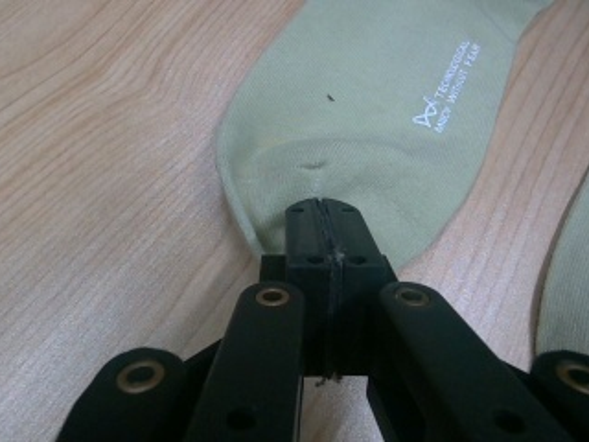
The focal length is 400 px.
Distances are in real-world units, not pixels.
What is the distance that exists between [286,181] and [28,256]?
0.237ft

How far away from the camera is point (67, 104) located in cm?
12.3

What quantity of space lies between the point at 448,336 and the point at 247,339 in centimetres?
3.1

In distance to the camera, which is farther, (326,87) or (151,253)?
(326,87)

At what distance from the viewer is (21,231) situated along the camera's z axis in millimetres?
107

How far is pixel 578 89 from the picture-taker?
147mm

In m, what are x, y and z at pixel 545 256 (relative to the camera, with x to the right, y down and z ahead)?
(0.075, 0.011, 0.121)

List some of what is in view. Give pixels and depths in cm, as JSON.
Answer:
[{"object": "pale green sock", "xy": [370, 111], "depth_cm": 13.1}]

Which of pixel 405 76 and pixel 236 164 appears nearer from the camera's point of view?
pixel 236 164

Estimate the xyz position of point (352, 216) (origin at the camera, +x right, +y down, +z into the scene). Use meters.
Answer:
(0.013, -0.001, 0.093)

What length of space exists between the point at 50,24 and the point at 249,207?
0.339ft

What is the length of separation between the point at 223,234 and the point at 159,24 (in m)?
0.083

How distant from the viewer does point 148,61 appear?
5.22 inches

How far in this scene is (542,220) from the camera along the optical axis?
12.6cm

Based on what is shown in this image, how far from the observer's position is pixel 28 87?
0.124 meters

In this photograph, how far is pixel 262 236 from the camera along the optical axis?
0.099 m

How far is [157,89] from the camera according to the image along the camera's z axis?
12.9 cm

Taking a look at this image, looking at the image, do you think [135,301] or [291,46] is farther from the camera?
[291,46]
